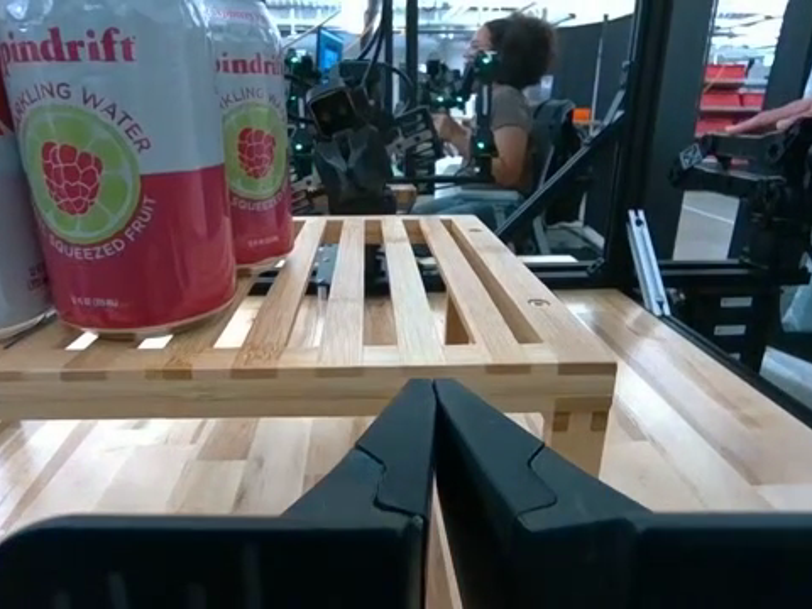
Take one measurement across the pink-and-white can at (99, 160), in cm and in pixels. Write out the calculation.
Physical size ≈ 6.1 cm
Edge pixels: (26, 170), (220, 145)
Size in the image = √((220 - 26)² + (170 - 145)²) = 196 px
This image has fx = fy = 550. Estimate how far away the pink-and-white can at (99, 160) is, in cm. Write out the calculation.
Distance = focal length · physical size / size in the image = 550 · 6.1 / 196 = 17.1 cm
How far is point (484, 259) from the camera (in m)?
0.29
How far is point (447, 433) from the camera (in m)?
0.09
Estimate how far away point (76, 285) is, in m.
0.18
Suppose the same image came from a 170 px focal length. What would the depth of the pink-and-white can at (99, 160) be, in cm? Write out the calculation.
Distance = focal length · physical size / size in the image = 170 · 6.1 / 196 = 5.3 cm
